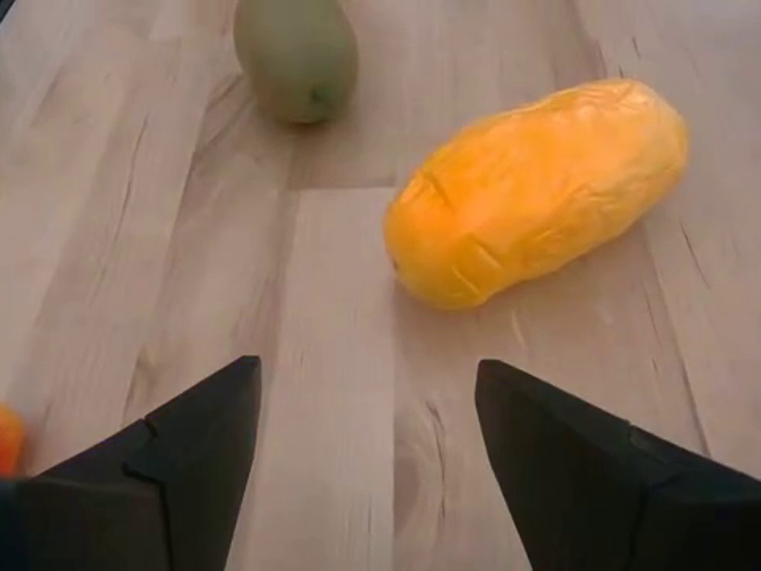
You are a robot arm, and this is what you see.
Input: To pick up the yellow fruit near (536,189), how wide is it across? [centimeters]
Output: 5.2 centimeters
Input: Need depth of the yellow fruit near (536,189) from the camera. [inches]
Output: 5.7 inches
